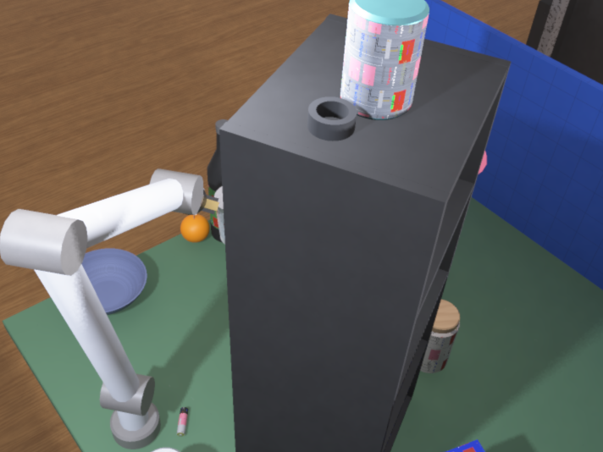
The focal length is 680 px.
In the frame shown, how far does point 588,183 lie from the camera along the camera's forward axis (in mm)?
1386

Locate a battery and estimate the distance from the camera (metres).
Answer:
(182, 421), 1.190 metres

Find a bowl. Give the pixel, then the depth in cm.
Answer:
[115,277], 143.3 cm

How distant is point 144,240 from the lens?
2785 millimetres

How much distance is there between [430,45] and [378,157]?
0.745ft

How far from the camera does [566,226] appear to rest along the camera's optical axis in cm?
148.0

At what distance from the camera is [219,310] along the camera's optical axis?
4.557 feet

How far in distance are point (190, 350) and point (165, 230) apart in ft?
5.163

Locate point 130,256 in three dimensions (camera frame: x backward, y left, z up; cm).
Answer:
(-142.3, 35.8, -6.3)

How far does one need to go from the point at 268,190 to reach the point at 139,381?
554 mm

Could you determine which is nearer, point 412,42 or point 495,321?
point 412,42

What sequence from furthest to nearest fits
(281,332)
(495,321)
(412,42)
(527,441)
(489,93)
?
1. (495,321)
2. (527,441)
3. (281,332)
4. (489,93)
5. (412,42)

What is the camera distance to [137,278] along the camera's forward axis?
4.630 feet

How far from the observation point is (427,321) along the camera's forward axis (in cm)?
93.5

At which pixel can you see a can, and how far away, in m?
[383,51], 0.616 m

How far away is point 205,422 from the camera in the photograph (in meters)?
1.207

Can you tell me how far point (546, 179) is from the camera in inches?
57.80

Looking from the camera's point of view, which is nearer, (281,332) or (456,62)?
(456,62)

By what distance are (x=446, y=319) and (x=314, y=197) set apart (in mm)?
647

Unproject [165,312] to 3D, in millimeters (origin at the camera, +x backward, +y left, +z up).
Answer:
(-1378, 276, -177)
